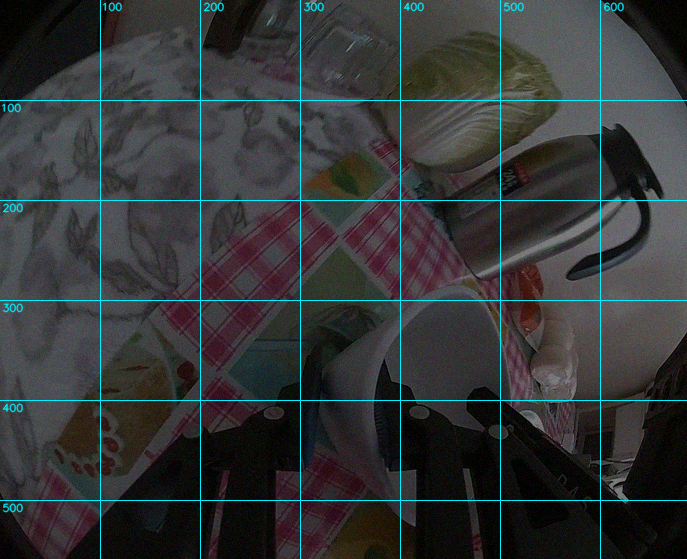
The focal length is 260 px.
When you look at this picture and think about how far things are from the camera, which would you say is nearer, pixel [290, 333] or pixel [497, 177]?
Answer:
pixel [290, 333]
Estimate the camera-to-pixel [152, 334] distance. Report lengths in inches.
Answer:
about 4.3 inches
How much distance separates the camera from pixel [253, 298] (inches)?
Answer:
about 5.8 inches
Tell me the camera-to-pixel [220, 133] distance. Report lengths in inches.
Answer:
about 6.3 inches
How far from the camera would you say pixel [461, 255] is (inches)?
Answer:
about 11.4 inches
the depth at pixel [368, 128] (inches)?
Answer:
about 10.4 inches
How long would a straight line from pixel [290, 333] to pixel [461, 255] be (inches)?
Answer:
about 9.1 inches
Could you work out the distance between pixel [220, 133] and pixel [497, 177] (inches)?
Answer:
about 10.9 inches
